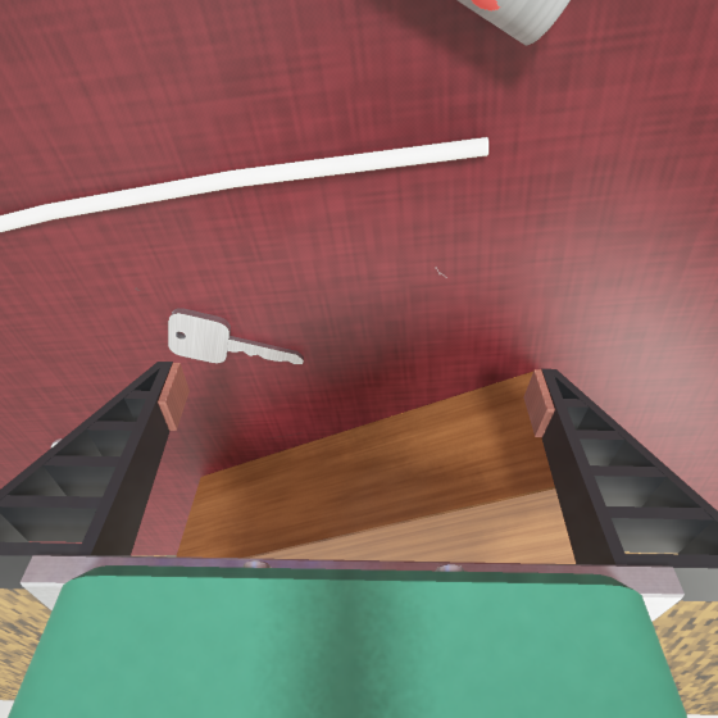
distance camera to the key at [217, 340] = 20 centimeters.
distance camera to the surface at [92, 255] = 17 centimeters.
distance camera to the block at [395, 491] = 20 centimeters.
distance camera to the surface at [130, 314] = 19 centimeters.
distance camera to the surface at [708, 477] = 25 centimeters.
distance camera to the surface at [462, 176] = 15 centimeters.
